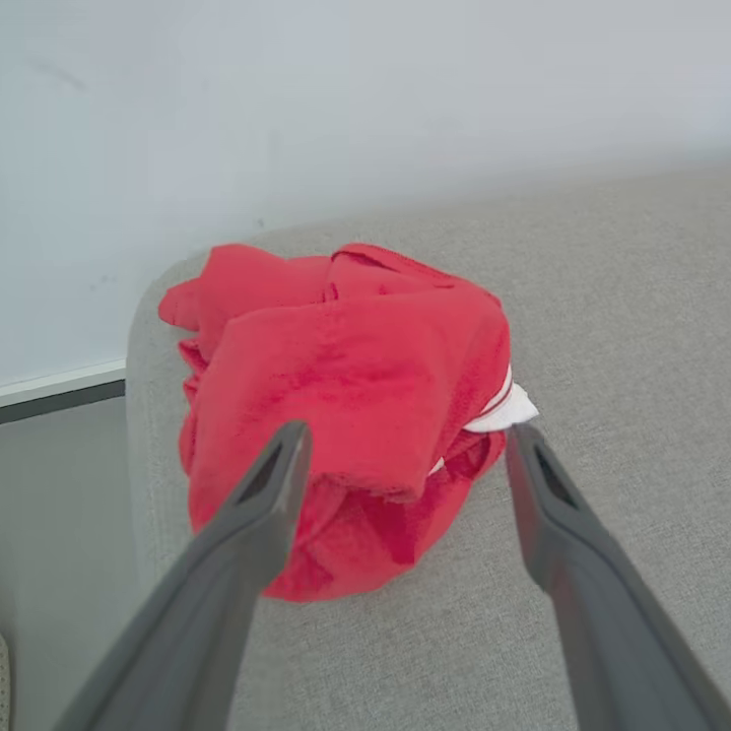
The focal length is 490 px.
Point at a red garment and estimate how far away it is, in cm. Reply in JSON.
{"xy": [348, 341], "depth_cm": 19.5}
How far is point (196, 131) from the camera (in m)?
0.45
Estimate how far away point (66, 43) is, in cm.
36.3
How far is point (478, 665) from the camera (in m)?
0.25
